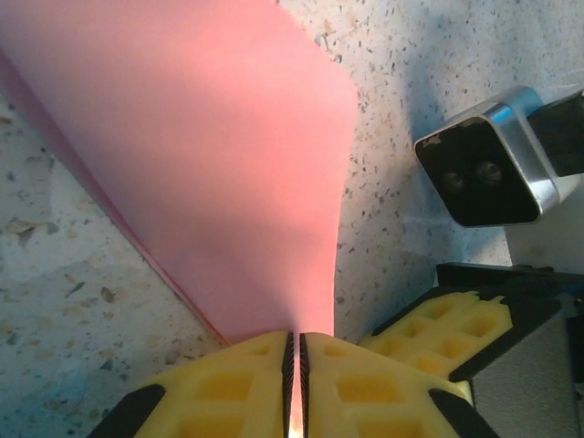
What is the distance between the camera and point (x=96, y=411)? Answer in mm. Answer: Approx. 73 millimetres
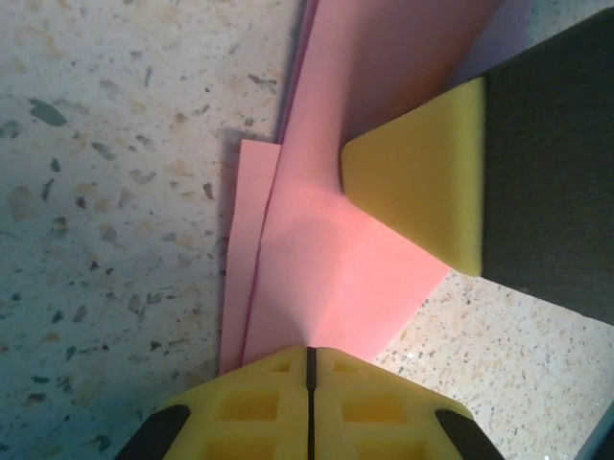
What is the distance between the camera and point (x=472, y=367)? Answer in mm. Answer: Approx. 150 millimetres
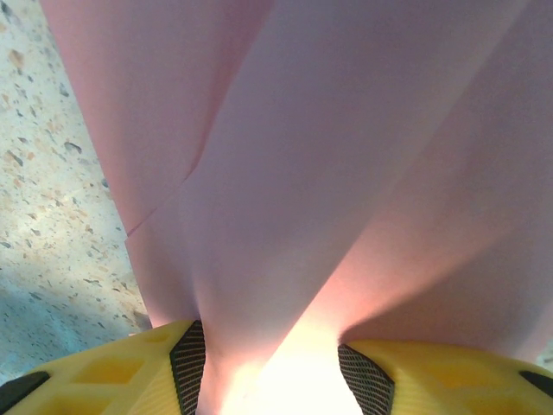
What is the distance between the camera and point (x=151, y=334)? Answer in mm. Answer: Approx. 80 millimetres
